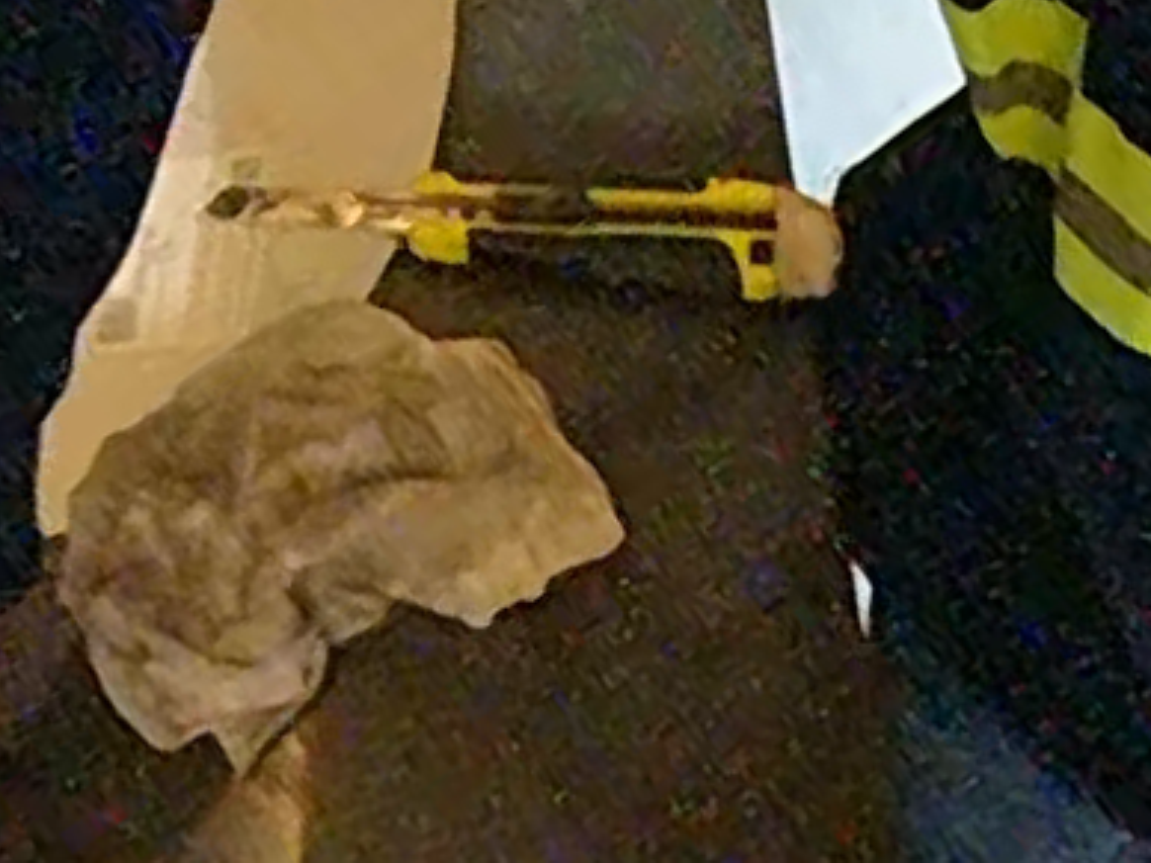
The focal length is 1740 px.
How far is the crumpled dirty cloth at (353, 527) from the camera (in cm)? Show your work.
Edge pixels: (86, 657), (542, 389)
Actual span across the view: about 16.3 cm
Apparent span = sqrt((542 - 86)^2 + (657 - 389)^2) = 529 px
Distance = focal length * actual span / apparent span = 1740 * 16.3 / 529 = 53.6 cm
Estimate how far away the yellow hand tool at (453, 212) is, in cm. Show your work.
Edge pixels: (225, 185), (844, 255)
Actual span across the view: about 21.4 cm
Apparent span = sqrt((844 - 225)^2 + (255 - 185)^2) = 623 px
Distance = focal length * actual span / apparent span = 1740 * 21.4 / 623 = 59.8 cm
